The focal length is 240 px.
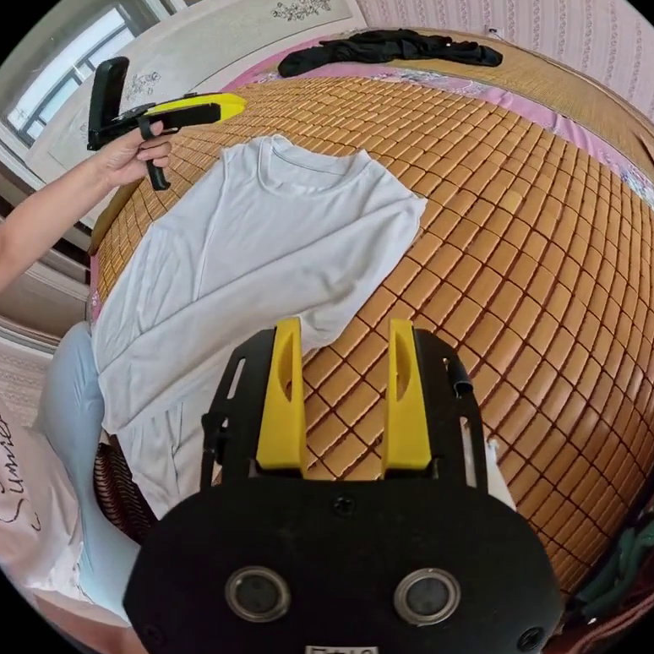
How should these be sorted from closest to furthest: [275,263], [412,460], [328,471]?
[412,460]
[328,471]
[275,263]

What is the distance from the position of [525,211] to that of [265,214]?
370 millimetres

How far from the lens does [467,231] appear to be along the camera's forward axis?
0.762 feet

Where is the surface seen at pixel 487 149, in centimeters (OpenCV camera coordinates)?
(24.7, -27.8, 25.3)

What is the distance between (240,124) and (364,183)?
1.764ft

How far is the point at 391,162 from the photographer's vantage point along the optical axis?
0.29m

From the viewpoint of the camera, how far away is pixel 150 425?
291 mm

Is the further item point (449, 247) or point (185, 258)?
point (185, 258)

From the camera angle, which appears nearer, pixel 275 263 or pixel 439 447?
pixel 439 447

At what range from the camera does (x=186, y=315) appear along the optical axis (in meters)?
0.32

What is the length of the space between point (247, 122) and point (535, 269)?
0.75 m

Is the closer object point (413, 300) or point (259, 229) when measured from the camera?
point (413, 300)

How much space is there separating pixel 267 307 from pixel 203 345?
10.8cm

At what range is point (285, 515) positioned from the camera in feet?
0.14

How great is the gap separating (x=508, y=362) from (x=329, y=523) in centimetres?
22.6

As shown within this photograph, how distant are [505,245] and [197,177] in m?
0.64

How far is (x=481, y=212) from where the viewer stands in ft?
0.76

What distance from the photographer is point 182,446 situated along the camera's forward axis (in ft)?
0.88

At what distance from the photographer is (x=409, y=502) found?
0.04 metres

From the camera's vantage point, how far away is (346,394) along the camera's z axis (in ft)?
0.75

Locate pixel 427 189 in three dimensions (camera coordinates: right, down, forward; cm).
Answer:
(13.1, -18.1, 26.3)

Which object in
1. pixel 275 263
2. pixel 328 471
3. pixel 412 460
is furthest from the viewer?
pixel 275 263

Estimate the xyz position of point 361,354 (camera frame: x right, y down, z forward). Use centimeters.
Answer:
(3.4, 2.8, 23.7)
